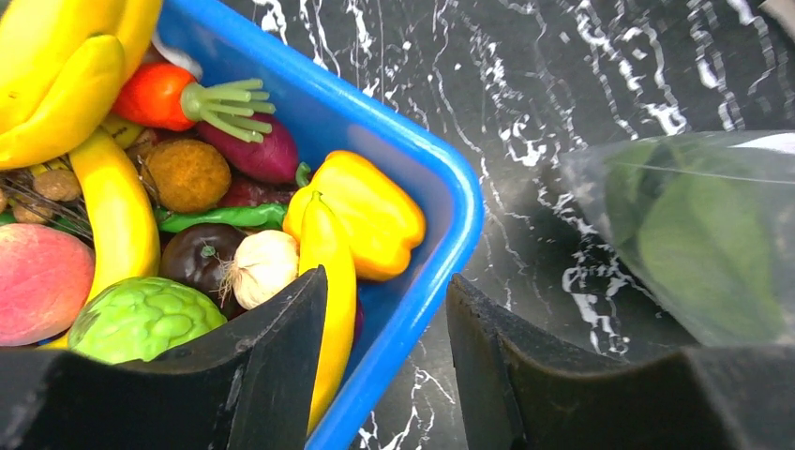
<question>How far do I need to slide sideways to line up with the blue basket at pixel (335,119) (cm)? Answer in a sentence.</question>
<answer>Measured left/right from the fingertips, the blue basket at pixel (335,119) sits 3.1 cm to the left.</answer>
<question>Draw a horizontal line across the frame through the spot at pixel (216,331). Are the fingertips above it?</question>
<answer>Yes.</answer>
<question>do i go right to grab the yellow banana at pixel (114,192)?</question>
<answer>no</answer>
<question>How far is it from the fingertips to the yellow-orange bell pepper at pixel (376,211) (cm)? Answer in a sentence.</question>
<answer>The yellow-orange bell pepper at pixel (376,211) sits 10.1 cm from the gripper's fingertips.</answer>
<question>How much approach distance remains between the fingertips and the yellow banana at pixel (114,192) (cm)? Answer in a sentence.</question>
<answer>In the pointing direction, the distance still to close between the jaws and the yellow banana at pixel (114,192) is 9.3 cm.</answer>
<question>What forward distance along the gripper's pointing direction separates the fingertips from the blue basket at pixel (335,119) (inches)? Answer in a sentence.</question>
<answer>Along the tool axis, the blue basket at pixel (335,119) sits beyond the tool tip by 4.6 in.</answer>
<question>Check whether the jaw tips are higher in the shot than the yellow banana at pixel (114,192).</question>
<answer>No.</answer>
